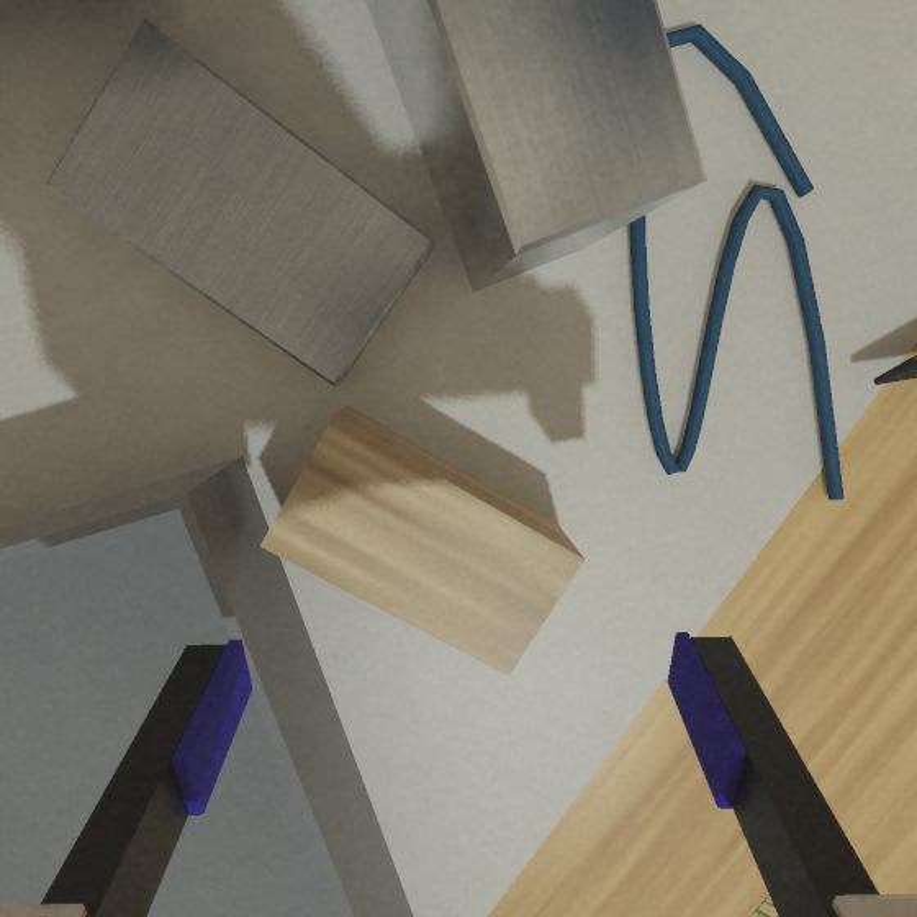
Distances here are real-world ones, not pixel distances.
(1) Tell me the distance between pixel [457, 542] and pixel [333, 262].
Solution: about 64 millimetres
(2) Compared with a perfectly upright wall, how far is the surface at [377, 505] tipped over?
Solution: about 90 degrees
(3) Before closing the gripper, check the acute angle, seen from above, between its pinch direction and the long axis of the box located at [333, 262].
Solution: about 37 degrees
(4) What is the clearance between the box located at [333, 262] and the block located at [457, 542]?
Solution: about 5 millimetres
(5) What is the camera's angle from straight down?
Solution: about 11 degrees
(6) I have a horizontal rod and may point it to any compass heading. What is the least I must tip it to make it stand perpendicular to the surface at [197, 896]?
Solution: about 90 degrees
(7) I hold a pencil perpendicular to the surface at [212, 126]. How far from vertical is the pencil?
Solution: about 0 degrees
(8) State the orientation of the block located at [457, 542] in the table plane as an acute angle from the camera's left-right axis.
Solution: about 31 degrees
